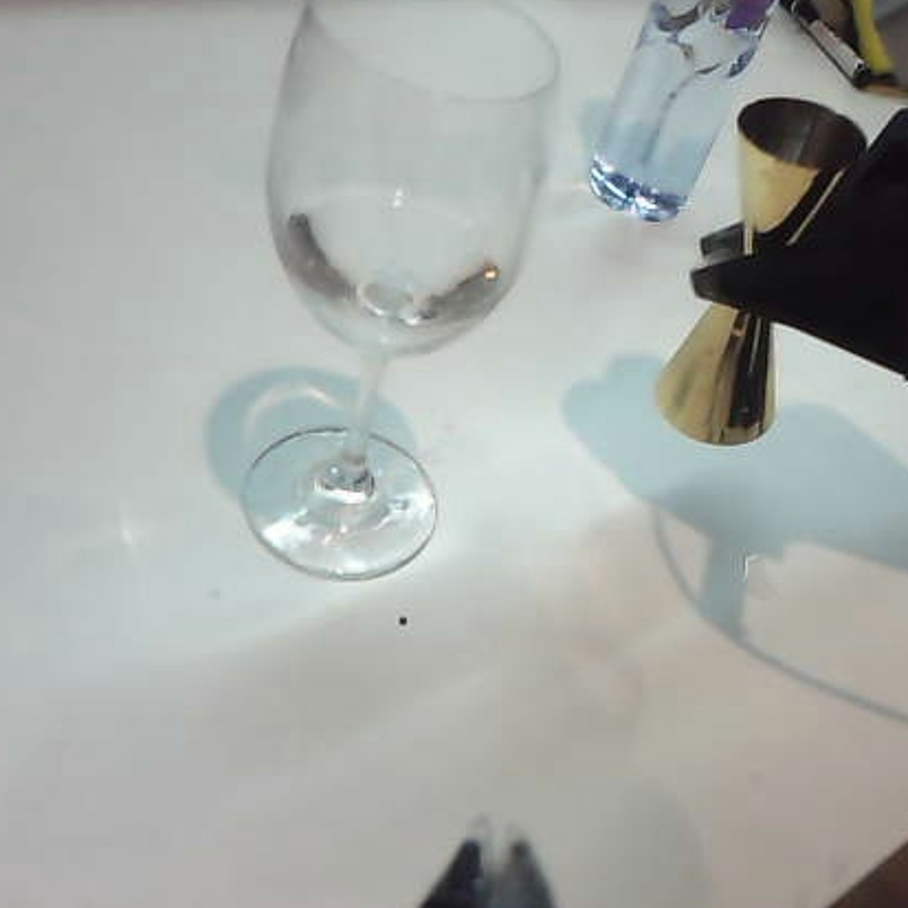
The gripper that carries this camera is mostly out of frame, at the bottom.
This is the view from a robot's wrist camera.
Estimate how far the jigger seen at x=722, y=381 sits to the left or right of the gripper tips.
Options: left: 2.3 in | right: 2.3 in
=> right: 2.3 in
What's the approach-axis offset to the jigger seen at x=722, y=381 from the fingertips?
Options: 11.9 in | 24.9 in
=> 11.9 in
